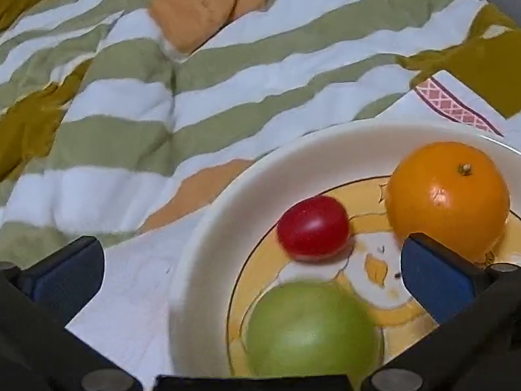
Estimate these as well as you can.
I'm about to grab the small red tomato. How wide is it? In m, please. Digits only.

0.033

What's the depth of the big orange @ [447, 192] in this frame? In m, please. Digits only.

0.196

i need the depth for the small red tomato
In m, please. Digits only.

0.221

